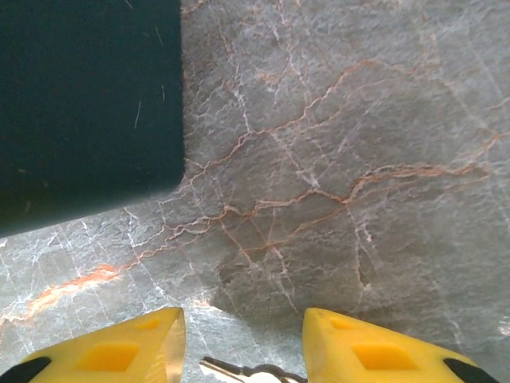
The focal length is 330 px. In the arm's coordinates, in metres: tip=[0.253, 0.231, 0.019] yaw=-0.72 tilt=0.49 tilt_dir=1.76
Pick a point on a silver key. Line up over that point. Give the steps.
Silver key: pixel (241, 370)
Where the gripper would land: (252, 313)
Error right in the image ~ -0.004 m
Error up in the image ~ -0.021 m
Image right, in the arm's axes = (cos(yaw), sin(yaw)) = (cos(-0.72), sin(-0.72)) = (0.752, -0.659)
Image up, in the arm's axes = (-sin(yaw), cos(yaw)) = (0.659, 0.752)
Move = error right * image right + error up * image up = -0.004 * (0.752, -0.659) + (-0.021) * (0.659, 0.752) = (-0.017, -0.013) m
Goal = tip + move = (0.253, 0.231) + (-0.017, -0.013) = (0.236, 0.218) m
Distance to move = sqrt((-0.017)**2 + (-0.013)**2) = 0.021 m
Lined up before moving (within 0.02 m)? 0.021 >= 0.02, so no
